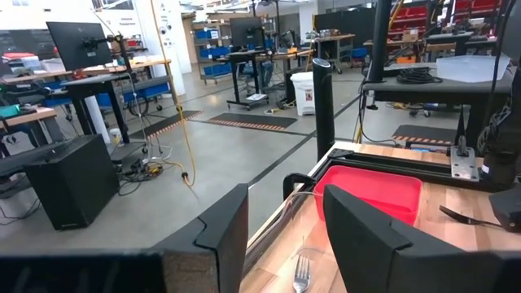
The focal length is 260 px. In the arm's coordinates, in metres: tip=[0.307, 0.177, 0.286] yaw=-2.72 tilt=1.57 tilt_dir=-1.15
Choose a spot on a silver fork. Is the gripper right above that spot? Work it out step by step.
Silver fork: at (301, 273)
Where the gripper would land: below the image
Gap right in the image ≈ 0.020 m
Gap up in the image ≈ 0.228 m
Image right, in the arm's axes = (cos(yaw), sin(yaw)) = (cos(-2.72), sin(-2.72)) = (-0.912, -0.409)
Image up, in the arm's axes = (-sin(yaw), cos(yaw)) = (0.409, -0.912)
Move = gap right × image right + gap up × image up = 0.020 × (-0.912, -0.409) + 0.228 × (0.409, -0.912) = (0.075, -0.216) m
Goal = tip + move = (0.307, 0.177) + (0.075, -0.216) = (0.382, -0.039) m
Distance to move = √(0.075² + (-0.216)²) = 0.229 m
Lined up (within 0.02 m)? 0.229 ≥ 0.02, so no
